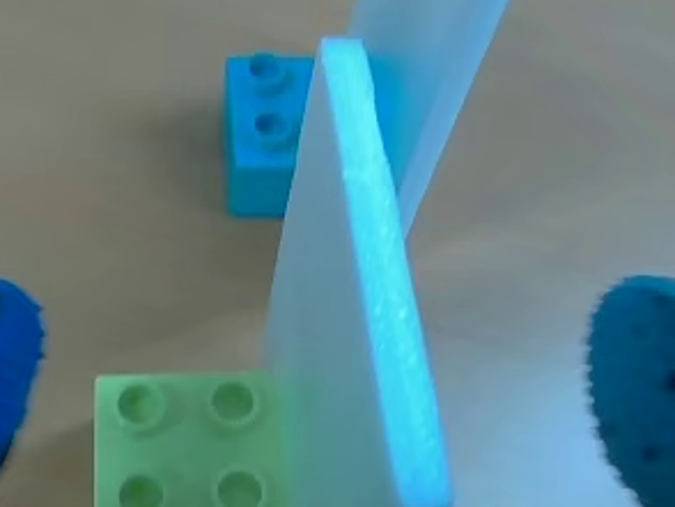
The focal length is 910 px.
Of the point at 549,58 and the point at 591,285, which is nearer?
the point at 591,285

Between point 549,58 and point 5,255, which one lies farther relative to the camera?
point 549,58

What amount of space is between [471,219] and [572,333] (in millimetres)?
34

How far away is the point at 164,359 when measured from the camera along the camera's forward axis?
172 mm

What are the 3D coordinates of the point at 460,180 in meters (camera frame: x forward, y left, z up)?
(0.215, -0.028, 0.017)

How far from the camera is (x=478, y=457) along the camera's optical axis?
17.8 centimetres

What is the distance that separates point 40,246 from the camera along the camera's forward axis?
17.9cm

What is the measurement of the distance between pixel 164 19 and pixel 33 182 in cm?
5.9

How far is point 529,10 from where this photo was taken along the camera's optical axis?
253 mm

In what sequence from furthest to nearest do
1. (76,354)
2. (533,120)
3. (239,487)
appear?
(533,120) > (76,354) > (239,487)

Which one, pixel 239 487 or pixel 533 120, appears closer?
pixel 239 487

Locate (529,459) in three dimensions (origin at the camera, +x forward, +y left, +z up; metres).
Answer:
(0.180, -0.037, -0.041)

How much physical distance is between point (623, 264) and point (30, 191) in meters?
0.133

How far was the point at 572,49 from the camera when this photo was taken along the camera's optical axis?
0.816 ft

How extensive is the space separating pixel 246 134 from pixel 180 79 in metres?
0.040

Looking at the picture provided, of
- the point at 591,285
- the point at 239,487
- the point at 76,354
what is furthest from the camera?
the point at 591,285

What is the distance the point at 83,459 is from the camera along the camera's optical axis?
0.521 ft

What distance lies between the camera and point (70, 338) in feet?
0.558

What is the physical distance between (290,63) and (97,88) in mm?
46

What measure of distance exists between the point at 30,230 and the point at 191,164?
0.127 feet

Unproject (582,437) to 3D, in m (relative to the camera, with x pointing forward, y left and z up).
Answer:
(0.186, -0.049, -0.037)

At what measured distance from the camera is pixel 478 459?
0.178 meters

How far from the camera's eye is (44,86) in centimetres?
20.0
